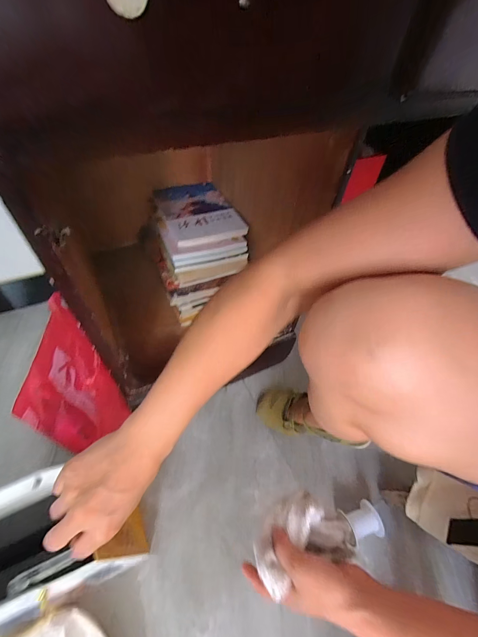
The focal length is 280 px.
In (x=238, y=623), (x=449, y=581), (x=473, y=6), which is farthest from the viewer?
(x=449, y=581)

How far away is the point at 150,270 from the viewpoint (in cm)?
68.3

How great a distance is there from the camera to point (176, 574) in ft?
1.492

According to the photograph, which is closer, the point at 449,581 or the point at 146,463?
the point at 146,463

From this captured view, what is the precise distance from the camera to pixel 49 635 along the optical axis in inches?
14.32

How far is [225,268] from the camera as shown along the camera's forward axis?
0.632m

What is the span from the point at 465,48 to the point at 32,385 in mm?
838

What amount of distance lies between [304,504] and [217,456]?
0.898 feet

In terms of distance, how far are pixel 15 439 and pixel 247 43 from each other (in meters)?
0.737

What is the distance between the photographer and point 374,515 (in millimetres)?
499

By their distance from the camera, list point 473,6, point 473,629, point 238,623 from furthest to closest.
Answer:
point 238,623 → point 473,6 → point 473,629

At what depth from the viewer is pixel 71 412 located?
0.546 m

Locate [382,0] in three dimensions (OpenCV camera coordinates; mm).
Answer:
(139, -307, 272)

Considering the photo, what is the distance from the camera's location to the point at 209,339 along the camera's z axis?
26.9 cm

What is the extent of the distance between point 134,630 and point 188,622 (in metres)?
0.079

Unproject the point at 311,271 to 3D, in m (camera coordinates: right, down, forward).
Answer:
(0.060, -0.039, 0.230)

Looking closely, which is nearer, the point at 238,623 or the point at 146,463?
the point at 146,463

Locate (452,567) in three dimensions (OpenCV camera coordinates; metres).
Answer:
(0.381, 0.444, 0.497)

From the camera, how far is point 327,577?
27.0cm

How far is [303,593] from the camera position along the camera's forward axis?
0.885 ft

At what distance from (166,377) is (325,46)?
0.382 meters

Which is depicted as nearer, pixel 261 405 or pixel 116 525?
pixel 116 525

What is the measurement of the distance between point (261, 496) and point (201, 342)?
1.365 ft
